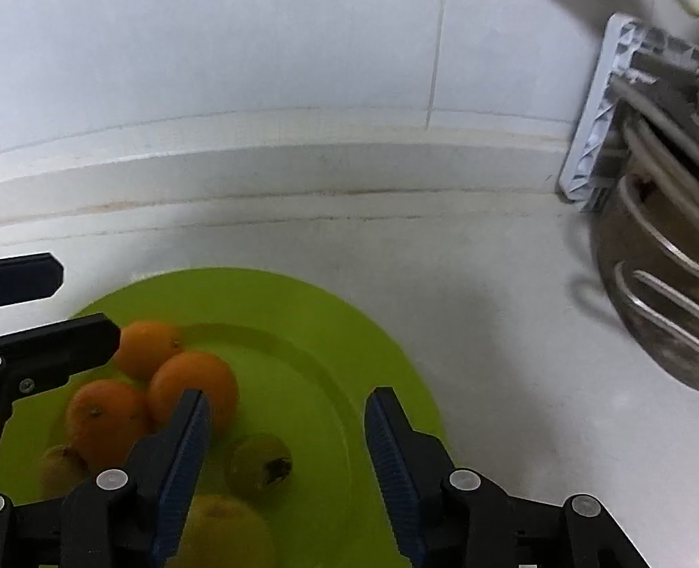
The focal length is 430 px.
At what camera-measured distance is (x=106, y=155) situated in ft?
0.879

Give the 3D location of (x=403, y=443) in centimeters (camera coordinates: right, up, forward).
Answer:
(1.3, -3.6, 9.3)

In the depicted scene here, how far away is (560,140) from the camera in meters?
0.314

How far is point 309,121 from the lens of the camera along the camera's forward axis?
0.286 m

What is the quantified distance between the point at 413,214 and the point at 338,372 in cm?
14.9

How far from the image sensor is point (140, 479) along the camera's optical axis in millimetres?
73

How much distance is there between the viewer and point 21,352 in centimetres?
9.2

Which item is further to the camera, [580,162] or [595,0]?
[580,162]

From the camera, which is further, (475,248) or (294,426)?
(475,248)

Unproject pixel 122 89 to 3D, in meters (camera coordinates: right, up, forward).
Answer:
(-0.152, 0.135, 0.242)

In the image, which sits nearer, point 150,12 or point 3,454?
point 3,454

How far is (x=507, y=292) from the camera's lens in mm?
265

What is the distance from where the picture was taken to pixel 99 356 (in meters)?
0.120

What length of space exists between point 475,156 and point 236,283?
0.669 ft

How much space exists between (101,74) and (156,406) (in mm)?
223

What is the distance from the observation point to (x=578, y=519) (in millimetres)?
66

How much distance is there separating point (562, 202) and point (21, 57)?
43.8cm
